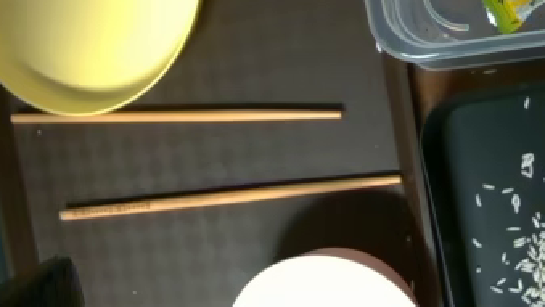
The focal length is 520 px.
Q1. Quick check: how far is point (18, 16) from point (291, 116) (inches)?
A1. I'd say 8.2 inches.

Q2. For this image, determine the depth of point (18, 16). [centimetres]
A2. About 37.6 centimetres.

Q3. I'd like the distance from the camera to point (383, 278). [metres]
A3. Close to 0.274 metres.

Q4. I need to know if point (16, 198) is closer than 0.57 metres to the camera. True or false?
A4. True.

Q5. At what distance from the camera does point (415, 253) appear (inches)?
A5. Roughly 12.1 inches.

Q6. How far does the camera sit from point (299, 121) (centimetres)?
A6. Roughly 32.0 centimetres.

